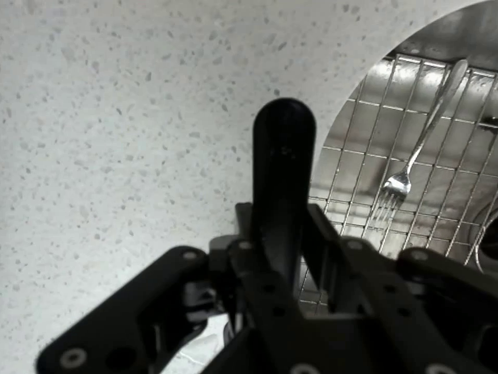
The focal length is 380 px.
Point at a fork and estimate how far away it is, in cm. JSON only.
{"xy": [394, 190], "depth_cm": 42.5}
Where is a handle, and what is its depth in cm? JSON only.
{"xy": [454, 79], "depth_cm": 38.5}
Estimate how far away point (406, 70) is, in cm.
38.9
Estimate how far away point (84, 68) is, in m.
0.185
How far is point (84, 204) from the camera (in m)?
0.208
